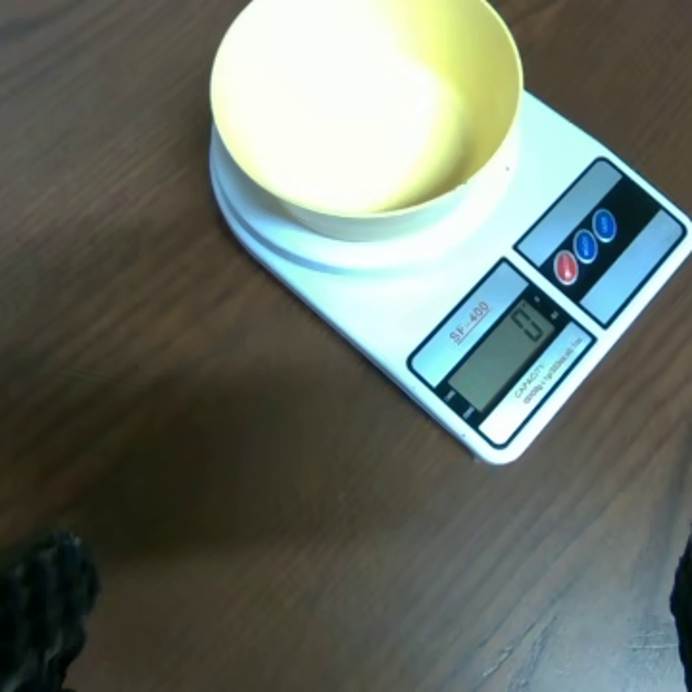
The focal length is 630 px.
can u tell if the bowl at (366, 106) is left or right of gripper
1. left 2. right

1.

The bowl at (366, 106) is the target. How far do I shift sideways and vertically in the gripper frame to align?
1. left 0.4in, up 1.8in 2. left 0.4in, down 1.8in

1.

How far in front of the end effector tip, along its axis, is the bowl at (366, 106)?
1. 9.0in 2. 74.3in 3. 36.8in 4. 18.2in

1.

